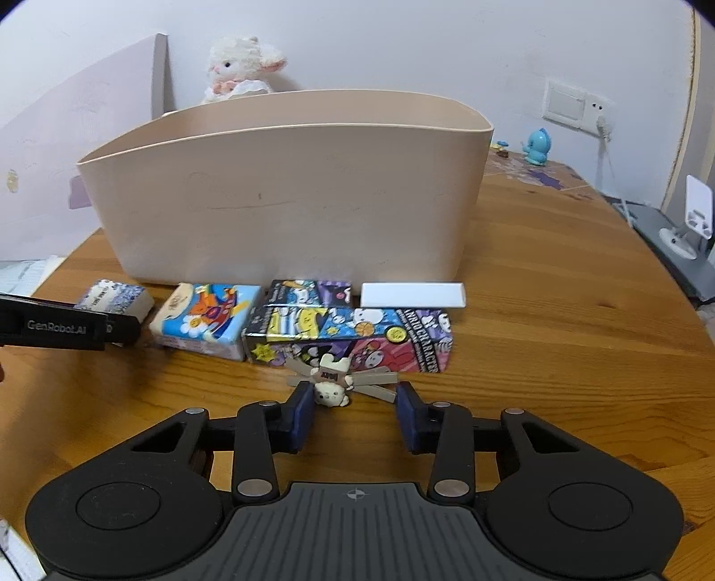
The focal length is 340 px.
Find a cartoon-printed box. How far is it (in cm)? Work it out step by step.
Pixel: (401, 339)
Opposite edges: (244, 336), (452, 341)
Size in pixels = √((452 - 244)² + (341 - 336)²) = 208 px
Actual size ≈ 11.0 cm
Depth = focal length × actual size / size in pixels = 340 × 11.0 / 208 = 18.0 cm
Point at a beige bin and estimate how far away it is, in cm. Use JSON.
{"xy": [358, 186], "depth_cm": 15.7}
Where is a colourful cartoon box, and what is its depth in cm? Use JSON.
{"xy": [202, 317], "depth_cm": 18.3}
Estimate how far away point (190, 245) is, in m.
0.191
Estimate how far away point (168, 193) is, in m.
0.162
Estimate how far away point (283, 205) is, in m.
0.166
